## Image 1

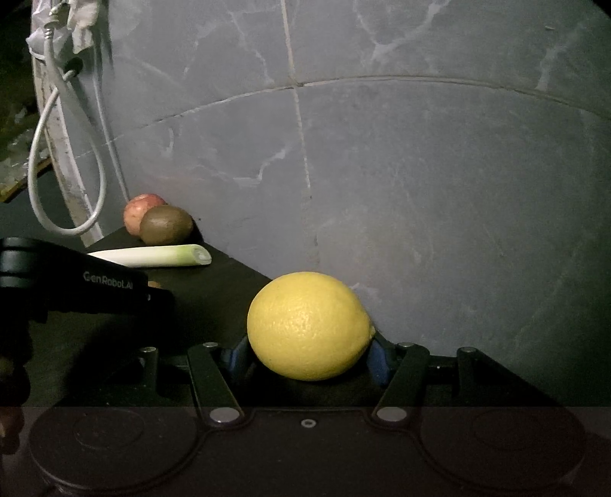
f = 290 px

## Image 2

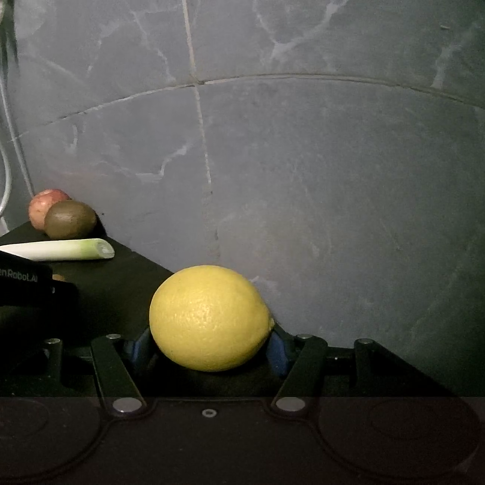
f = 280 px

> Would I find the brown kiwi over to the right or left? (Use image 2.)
left
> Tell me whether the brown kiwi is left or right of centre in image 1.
left
